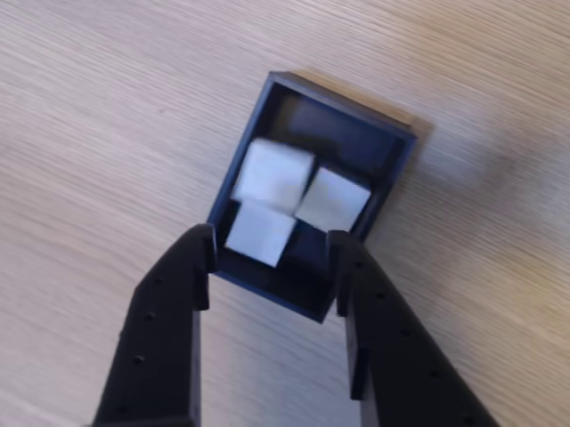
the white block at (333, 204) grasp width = 22 millimetres
